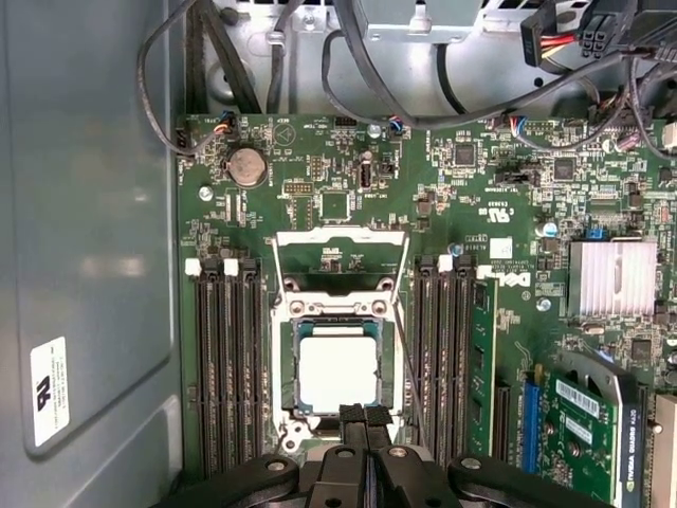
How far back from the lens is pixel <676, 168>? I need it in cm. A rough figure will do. 24
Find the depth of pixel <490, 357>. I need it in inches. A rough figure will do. 8
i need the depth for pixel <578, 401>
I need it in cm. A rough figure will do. 20
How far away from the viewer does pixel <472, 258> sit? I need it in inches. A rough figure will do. 9
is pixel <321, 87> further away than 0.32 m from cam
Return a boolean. False
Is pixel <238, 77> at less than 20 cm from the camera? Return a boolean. False
